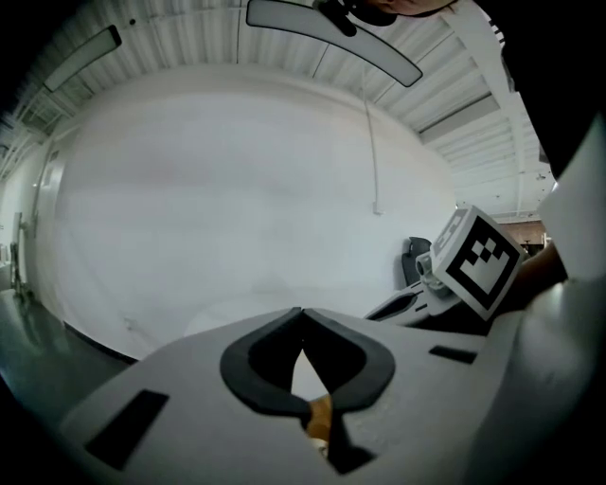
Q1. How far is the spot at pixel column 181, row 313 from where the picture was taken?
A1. 63.0 cm

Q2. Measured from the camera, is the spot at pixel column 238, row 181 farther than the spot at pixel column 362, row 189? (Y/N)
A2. N

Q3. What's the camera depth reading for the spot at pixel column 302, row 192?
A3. 88.6 cm

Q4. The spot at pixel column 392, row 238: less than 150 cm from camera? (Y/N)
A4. Y

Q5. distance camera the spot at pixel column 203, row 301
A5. 68.0 cm

